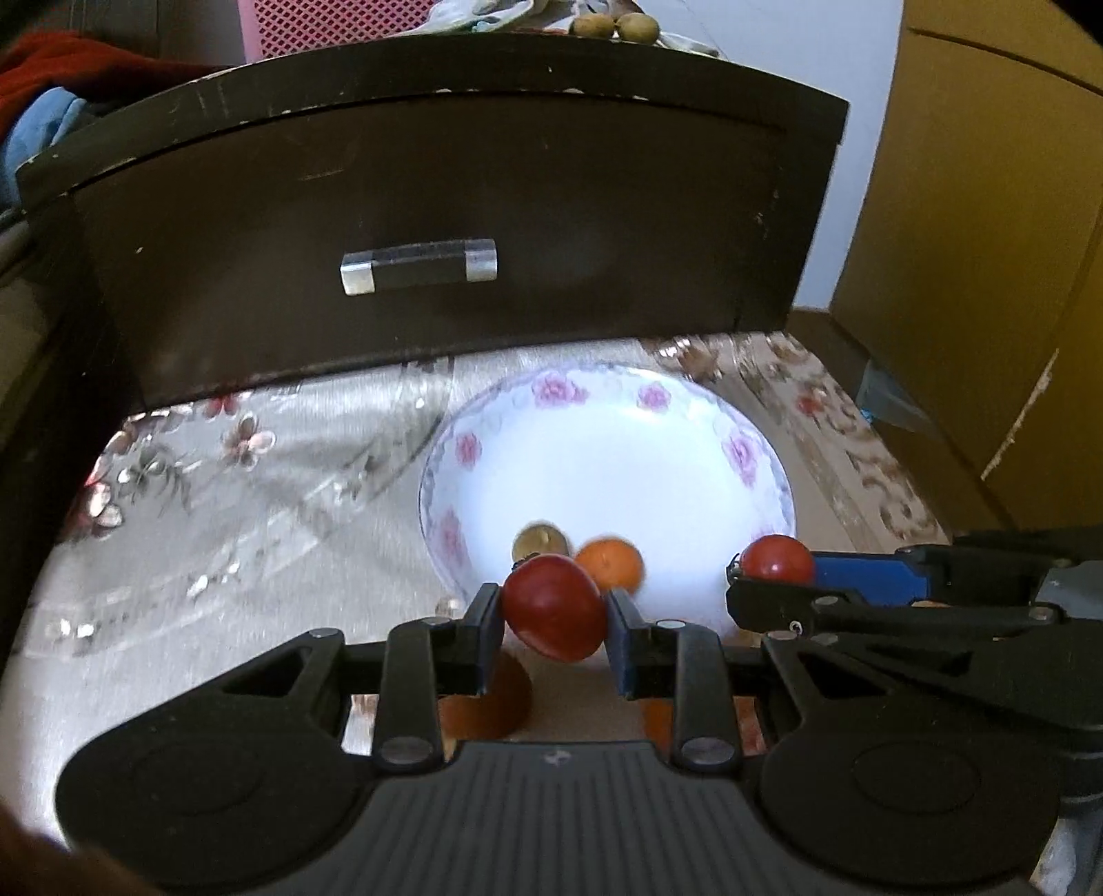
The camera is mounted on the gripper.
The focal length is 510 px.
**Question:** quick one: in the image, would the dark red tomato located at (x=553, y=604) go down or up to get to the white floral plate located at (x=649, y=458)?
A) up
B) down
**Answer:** A) up

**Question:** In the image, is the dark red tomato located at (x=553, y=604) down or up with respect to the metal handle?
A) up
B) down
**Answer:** B) down

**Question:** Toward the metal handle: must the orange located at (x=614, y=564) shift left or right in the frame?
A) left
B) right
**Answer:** A) left

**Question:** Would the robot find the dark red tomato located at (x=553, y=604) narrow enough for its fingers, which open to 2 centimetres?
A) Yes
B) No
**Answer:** B) No

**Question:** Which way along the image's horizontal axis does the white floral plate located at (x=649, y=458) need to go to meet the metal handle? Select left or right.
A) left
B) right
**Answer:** A) left

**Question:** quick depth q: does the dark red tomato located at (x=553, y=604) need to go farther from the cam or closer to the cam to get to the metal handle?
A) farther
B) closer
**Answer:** A) farther

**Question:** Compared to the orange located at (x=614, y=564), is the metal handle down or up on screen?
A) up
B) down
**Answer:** A) up

